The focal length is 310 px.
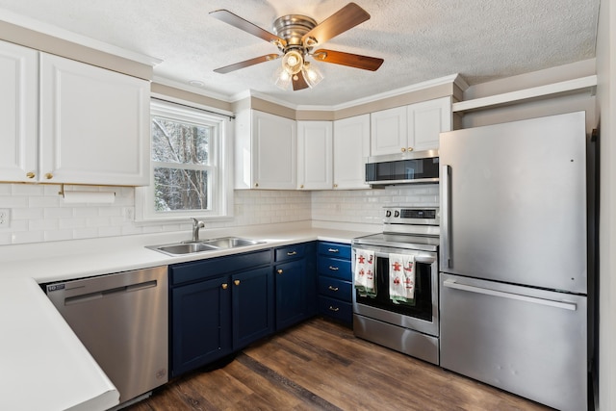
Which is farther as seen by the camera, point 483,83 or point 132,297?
point 483,83

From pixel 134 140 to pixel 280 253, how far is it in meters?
1.48

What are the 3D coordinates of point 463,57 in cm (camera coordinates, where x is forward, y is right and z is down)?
(233, 115, -110)

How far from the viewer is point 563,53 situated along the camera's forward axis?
2281mm

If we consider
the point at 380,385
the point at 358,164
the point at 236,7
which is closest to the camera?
the point at 236,7

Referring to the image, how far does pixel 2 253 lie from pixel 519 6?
339 centimetres

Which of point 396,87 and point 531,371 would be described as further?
point 396,87

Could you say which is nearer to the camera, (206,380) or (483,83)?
(206,380)

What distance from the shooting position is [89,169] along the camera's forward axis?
6.81ft

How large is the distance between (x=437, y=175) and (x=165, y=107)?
2417 millimetres

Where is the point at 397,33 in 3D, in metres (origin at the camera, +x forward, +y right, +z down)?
(2.00, 0.57, -1.09)

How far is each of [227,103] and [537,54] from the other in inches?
106

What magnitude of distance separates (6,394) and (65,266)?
5.05 ft

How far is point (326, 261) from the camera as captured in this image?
316 centimetres

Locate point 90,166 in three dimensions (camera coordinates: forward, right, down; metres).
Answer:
(2.08, -1.43, -0.25)

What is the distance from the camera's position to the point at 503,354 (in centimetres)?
207

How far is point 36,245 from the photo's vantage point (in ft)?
6.86

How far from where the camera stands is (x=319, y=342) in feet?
9.15

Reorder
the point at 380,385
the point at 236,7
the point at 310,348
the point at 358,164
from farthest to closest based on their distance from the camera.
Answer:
the point at 358,164 > the point at 310,348 > the point at 380,385 > the point at 236,7

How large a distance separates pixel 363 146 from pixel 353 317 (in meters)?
1.69

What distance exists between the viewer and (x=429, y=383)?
7.19 ft

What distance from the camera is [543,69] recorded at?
8.41 feet

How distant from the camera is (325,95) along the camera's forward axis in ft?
10.5
